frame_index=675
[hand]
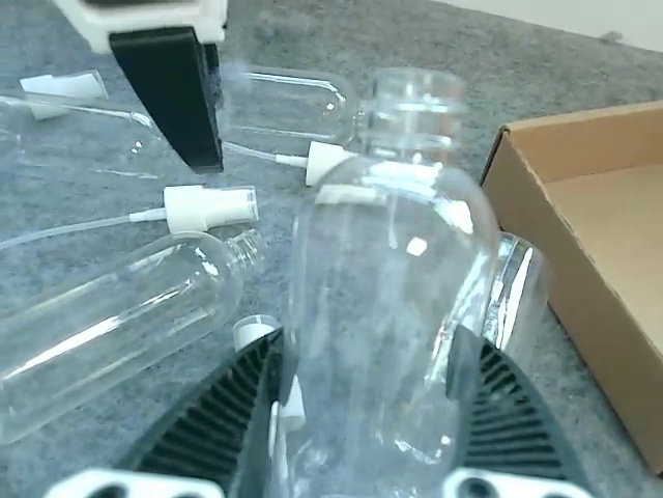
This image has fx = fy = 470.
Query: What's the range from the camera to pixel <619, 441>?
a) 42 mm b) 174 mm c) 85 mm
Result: b
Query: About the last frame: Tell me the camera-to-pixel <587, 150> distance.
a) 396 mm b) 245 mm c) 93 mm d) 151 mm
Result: b
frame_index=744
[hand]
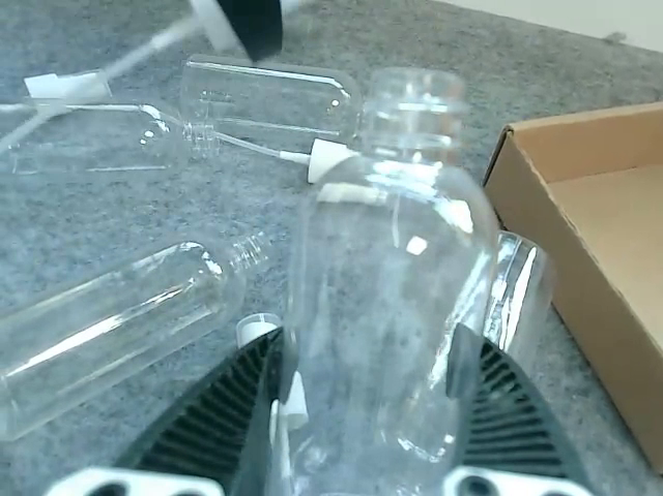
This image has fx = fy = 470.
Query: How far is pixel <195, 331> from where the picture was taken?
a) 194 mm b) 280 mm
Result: a
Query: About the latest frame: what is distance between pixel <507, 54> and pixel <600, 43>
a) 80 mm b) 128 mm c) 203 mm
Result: a
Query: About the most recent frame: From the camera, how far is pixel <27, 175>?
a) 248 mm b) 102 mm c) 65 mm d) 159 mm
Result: a
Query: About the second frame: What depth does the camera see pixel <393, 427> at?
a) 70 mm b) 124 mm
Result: b
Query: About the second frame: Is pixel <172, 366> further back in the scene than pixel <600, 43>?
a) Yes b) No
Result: b
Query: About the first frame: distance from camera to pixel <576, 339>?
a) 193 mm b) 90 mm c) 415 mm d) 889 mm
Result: a
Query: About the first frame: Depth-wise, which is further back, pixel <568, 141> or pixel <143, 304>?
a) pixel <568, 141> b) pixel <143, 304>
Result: a
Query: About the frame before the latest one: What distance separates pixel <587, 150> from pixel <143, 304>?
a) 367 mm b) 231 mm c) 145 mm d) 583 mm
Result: b
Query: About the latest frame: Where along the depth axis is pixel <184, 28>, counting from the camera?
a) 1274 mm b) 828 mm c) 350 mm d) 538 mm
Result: c
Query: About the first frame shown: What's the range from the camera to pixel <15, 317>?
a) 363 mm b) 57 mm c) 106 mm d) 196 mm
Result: d
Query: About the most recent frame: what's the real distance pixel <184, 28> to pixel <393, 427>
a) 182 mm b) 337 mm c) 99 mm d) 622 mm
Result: b
